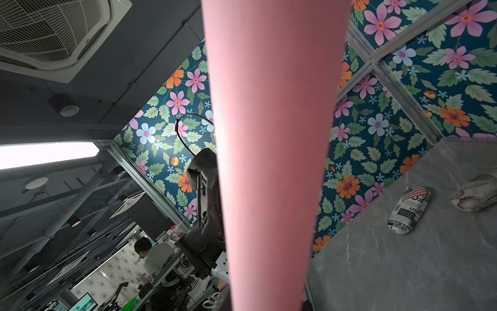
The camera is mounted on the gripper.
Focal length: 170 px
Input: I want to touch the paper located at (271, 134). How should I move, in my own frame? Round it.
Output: Right by 0 cm, then up by 7 cm, then back by 2 cm
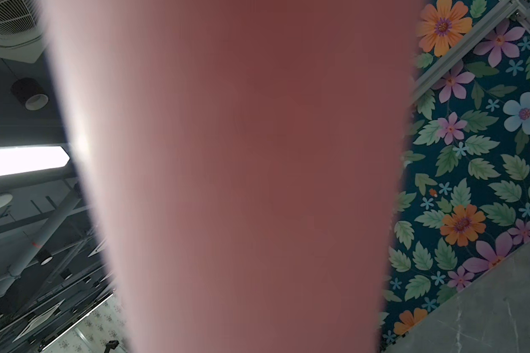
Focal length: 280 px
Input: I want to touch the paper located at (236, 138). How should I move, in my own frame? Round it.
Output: Left by 0 cm, then up by 7 cm, then back by 2 cm
